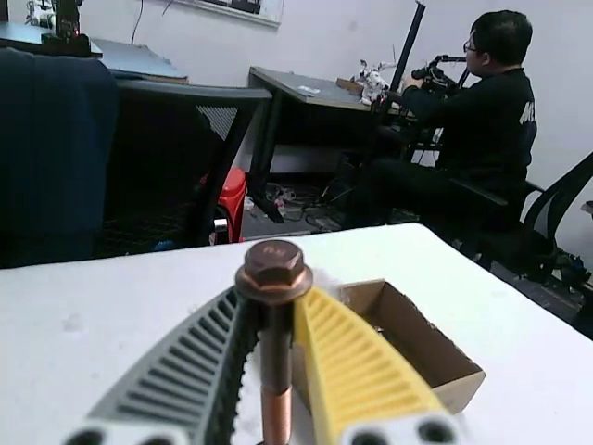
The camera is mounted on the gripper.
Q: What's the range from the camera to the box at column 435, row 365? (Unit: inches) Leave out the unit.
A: 15.9
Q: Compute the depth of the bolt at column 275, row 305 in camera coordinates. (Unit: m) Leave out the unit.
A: 0.117
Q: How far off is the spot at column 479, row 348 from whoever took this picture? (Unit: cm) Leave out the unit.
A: 47.3
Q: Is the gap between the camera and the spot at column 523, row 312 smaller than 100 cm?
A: Yes
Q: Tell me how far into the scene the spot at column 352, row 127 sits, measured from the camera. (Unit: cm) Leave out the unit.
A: 217.3
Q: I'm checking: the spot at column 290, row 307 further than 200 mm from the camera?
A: No
